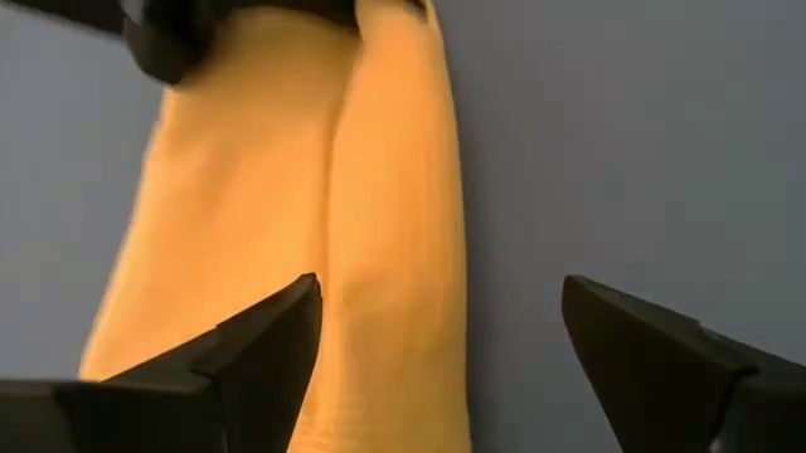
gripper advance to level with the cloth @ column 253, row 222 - 7.1 cm.
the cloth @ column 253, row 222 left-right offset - 7.7 cm left.
